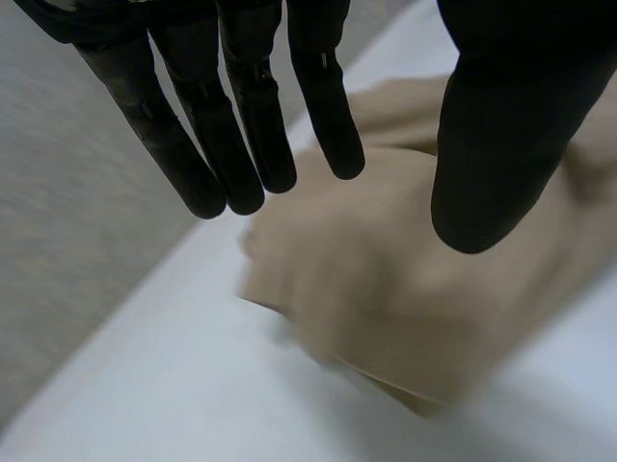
Of the point at column 177, row 219 and the point at column 444, row 441, the more remote from the camera is the point at column 177, row 219.
The depth of the point at column 69, row 121 is 59.3 cm.
The point at column 9, row 254 lies at roughly 57.9 cm from the camera.
